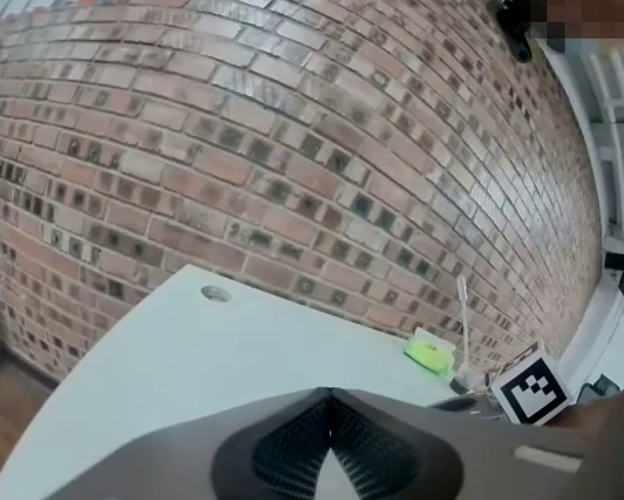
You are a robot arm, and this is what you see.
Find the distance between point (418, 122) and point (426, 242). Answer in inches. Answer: 12.8 inches
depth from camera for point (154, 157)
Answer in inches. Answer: 15.2 inches
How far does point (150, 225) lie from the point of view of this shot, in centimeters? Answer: 41.1 centimeters
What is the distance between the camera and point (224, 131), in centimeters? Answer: 40.5 centimeters
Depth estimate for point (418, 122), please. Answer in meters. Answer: 0.471 meters
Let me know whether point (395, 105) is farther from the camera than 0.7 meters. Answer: no
